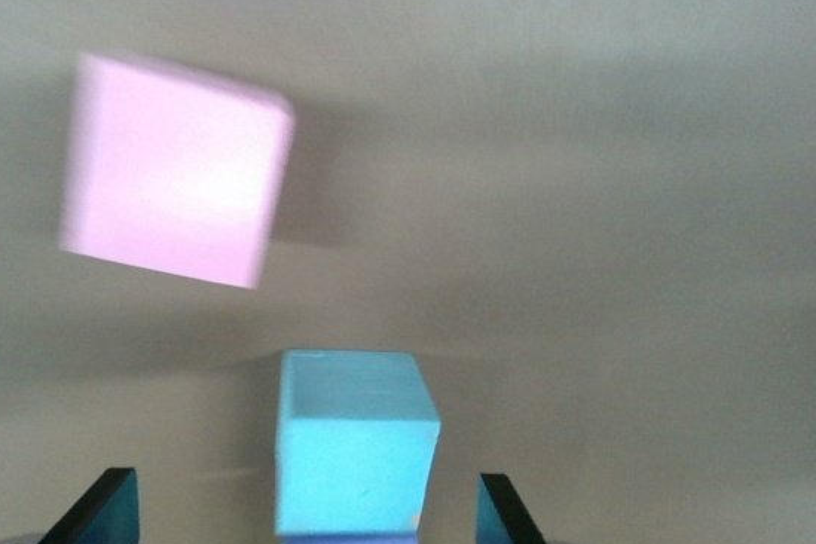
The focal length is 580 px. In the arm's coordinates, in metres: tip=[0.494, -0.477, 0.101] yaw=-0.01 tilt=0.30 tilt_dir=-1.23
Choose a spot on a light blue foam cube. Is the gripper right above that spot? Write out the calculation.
Light blue foam cube: at (355, 442)
Spot straight below the gripper: (296, 334)
Gap right in the picture ≈ 0.020 m
Gap up in the picture ≈ -0.019 m
Picture right, in the arm's axes = (cos(yaw), sin(yaw)) = (cos(-0.01), sin(-0.01)) = (1.000, -0.010)
Picture up, in the arm's axes = (-sin(yaw), cos(yaw)) = (0.010, 1.000)
Move = gap right · picture right + gap up · picture up = 0.020 · (1.000, -0.010) + (-0.019) · (0.010, 1.000) = (0.020, -0.019) m
Target = tip + move = (0.494, -0.477) + (0.020, -0.019) = (0.514, -0.496) m
Length of the move = √(0.020² + (-0.019)²) = 0.028 m
Lined up (within 0.02 m)? 0.028 ≥ 0.02, so no
